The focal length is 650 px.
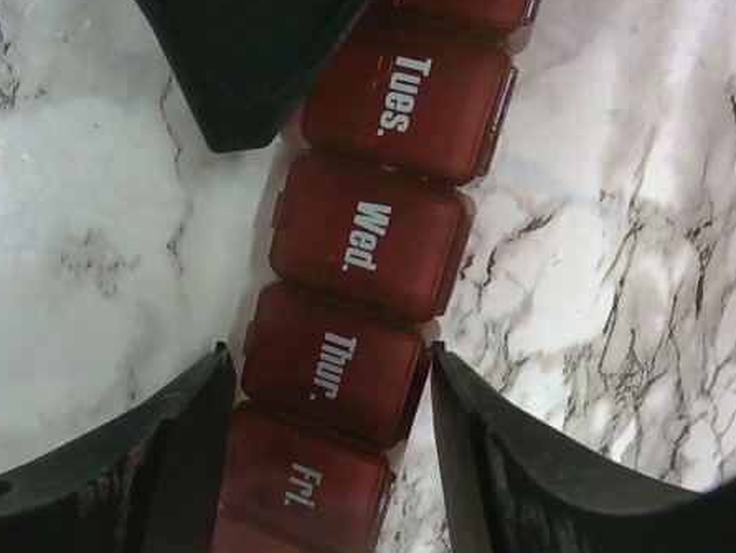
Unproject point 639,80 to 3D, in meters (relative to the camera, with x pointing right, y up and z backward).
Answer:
(0.069, 0.050, -0.165)

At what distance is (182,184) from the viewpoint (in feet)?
0.473

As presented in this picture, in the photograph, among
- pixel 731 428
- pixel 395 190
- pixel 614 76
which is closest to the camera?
pixel 395 190

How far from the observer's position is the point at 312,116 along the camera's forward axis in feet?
0.419

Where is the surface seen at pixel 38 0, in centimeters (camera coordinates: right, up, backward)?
(-6.6, 5.5, -12.8)

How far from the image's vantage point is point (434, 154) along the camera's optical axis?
0.414 ft

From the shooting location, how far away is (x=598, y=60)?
0.161m

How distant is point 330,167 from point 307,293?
2.6cm

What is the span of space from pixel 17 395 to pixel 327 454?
0.242 ft

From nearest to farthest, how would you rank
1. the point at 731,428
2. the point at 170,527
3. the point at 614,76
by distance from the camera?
the point at 170,527
the point at 614,76
the point at 731,428

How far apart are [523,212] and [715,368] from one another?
3.34 inches

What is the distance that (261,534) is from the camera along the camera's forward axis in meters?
0.145

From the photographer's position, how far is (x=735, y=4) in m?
0.166

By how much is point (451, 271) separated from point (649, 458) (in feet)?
0.367

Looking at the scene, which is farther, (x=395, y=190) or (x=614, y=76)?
(x=614, y=76)

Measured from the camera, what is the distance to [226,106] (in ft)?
0.371

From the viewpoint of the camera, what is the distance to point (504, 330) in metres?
0.175

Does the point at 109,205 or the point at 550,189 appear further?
the point at 550,189

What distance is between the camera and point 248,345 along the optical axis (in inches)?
5.45

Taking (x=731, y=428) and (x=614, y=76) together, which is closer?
(x=614, y=76)

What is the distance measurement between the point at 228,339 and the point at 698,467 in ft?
0.509

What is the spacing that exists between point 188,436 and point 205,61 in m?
0.064

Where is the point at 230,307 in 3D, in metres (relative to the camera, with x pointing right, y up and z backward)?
(-0.033, -0.007, -0.155)
